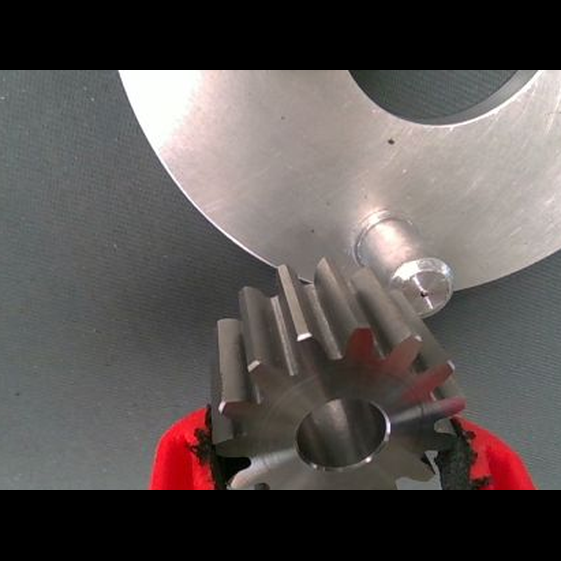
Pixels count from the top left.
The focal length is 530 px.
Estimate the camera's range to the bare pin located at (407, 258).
106 mm
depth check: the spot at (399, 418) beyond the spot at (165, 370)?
no
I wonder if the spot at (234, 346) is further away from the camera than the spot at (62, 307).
no
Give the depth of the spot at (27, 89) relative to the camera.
110 mm
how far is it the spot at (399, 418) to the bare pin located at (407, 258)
34 mm
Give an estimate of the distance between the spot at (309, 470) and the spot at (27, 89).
94 mm
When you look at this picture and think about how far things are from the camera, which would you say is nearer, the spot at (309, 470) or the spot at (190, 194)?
the spot at (309, 470)
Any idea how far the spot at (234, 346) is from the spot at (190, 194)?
41 mm
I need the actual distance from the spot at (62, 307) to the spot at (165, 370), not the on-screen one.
32 mm
